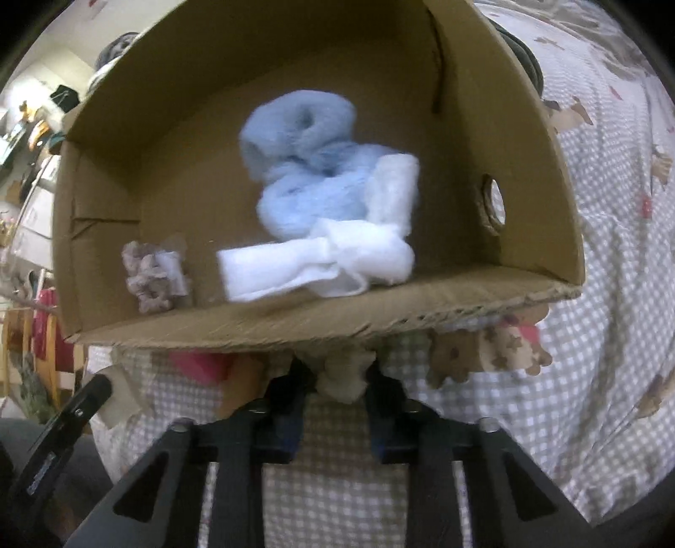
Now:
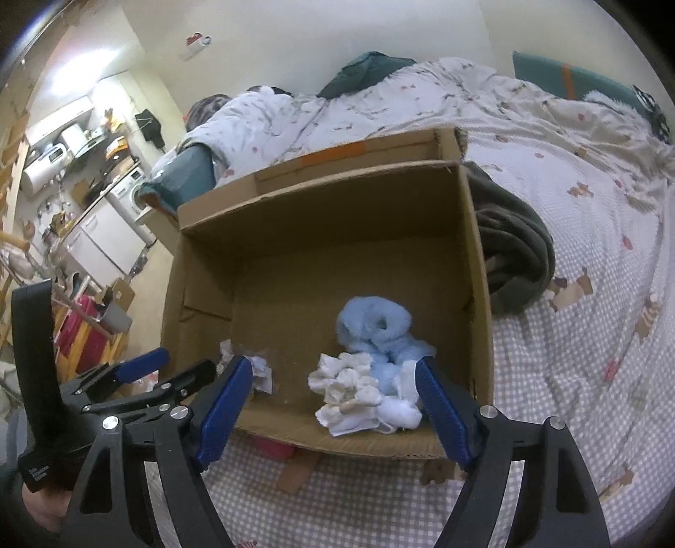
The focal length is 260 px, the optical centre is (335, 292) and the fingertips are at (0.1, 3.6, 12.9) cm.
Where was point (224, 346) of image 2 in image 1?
[126, 250]
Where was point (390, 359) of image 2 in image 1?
[331, 175]
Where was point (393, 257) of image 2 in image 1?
[322, 70]
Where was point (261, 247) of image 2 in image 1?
[156, 117]
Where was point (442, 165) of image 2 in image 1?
out of view
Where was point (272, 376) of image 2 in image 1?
[183, 269]
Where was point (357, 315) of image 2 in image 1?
[269, 122]
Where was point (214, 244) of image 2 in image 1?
[104, 139]
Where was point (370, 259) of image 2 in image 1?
[290, 80]
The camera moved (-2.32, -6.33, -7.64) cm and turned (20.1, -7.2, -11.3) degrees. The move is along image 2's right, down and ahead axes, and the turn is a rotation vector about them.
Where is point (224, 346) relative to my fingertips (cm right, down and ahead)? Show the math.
In image 1: (126, 250)
Lens distortion: too large to triangulate
Depth by eye ≈ 27.1 cm
Right of the camera ≈ -12.5 cm
Down from the camera ≈ 6.2 cm
Offset = (right, down, depth) - fingertips = (-12.5, 6.2, 27.1) - (0.1, 3.6, 12.9) = (-12.6, 2.6, 14.2) cm
If I closed now, would that point be between the fingertips? no
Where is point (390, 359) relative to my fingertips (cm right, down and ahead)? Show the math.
In image 1: (331, 175)
Lens distortion: too large to triangulate
Depth by eye ≈ 19.6 cm
Right of the camera ≈ 4.3 cm
Down from the camera ≈ 5.3 cm
Offset = (right, down, depth) - fingertips = (4.3, 5.3, 19.6) - (0.1, 3.6, 12.9) = (4.2, 1.7, 6.7) cm
If I closed now, would that point be between the fingertips? no
